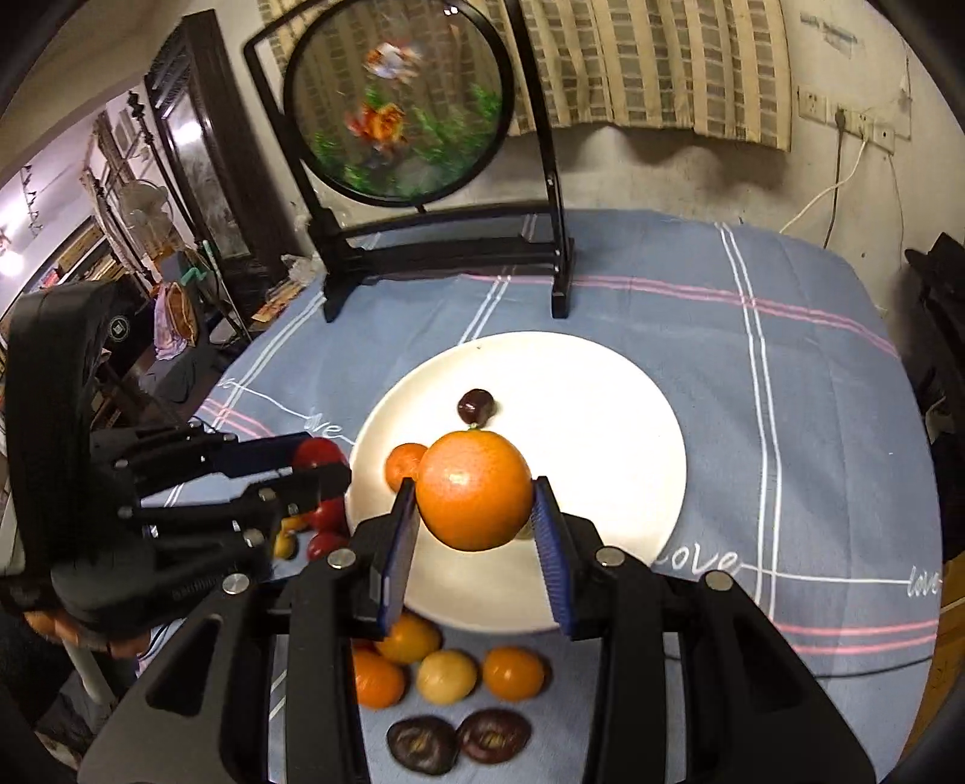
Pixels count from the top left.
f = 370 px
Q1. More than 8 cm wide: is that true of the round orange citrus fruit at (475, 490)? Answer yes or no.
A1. No

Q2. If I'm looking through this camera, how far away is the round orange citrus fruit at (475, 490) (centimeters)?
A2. About 10.2 cm

